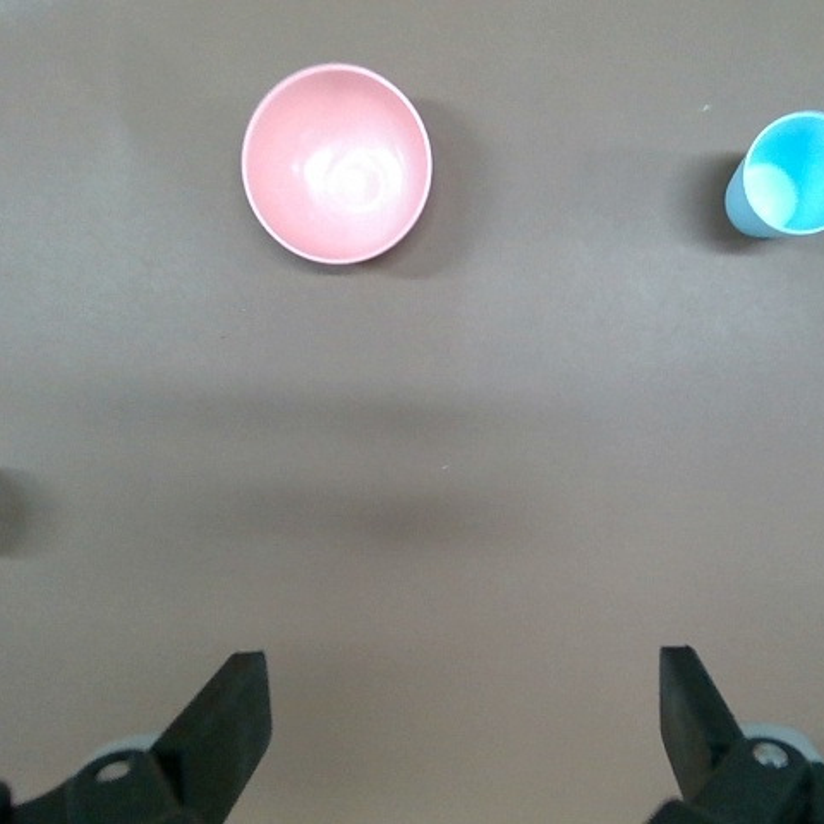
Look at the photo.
* **gripper translation to the pink bowl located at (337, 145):** 115 millimetres left, 222 millimetres up and 360 millimetres forward
